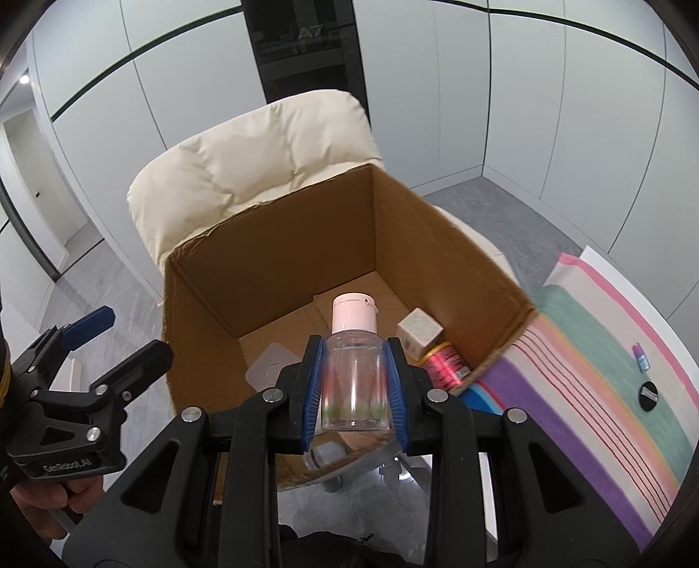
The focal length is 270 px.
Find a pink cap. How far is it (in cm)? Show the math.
Position in the image: (353, 310)
Endpoints: (332, 313), (376, 312)
Size in pixels = sqrt((376 - 332)**2 + (313 - 312)**2) = 44 px
True size ~ 2.0 cm
Distance = focal length * true size / size in pixels = 270 * 2.0 / 44 = 12.3 cm
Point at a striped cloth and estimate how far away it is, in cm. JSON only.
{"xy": [571, 371], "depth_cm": 27.4}
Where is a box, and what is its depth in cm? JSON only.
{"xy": [261, 278], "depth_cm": 37.4}
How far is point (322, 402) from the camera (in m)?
0.104
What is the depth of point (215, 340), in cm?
33.1
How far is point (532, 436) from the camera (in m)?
0.053
